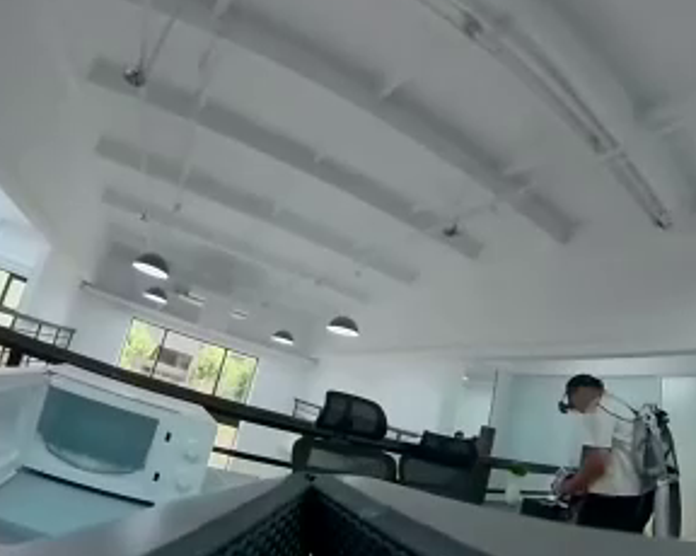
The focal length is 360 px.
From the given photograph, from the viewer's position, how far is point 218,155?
4.169 metres

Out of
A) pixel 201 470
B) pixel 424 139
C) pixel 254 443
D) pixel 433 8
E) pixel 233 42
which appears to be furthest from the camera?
pixel 254 443

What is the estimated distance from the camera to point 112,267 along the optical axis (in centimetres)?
531.5

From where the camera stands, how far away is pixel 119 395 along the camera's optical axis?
0.738 metres

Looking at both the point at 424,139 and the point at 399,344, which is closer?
the point at 424,139

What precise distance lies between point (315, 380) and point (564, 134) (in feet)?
15.578

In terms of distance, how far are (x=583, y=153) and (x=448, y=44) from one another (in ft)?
5.098

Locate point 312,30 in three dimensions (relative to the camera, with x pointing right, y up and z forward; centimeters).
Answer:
(-23.8, 193.9, 257.1)

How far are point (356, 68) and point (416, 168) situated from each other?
131.7 centimetres

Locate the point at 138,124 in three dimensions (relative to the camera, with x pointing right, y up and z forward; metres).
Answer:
(-2.420, 1.862, 3.766)

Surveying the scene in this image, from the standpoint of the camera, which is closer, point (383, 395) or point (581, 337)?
point (581, 337)

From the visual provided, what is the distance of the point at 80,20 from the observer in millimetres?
2441

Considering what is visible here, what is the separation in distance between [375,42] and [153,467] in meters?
3.006

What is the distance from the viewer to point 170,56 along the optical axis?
2.961m

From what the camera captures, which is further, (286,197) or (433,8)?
(286,197)

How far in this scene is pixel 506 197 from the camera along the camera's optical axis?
142.74 inches

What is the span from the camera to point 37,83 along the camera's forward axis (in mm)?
2792

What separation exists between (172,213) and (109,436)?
16.792ft

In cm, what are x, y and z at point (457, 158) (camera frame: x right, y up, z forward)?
(104.3, 113.3, 336.0)

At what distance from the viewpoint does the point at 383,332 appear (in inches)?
232.86

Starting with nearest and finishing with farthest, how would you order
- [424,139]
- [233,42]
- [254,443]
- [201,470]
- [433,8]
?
[201,470], [433,8], [233,42], [424,139], [254,443]

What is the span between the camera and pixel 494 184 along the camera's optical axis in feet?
11.673

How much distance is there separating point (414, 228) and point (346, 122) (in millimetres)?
1662
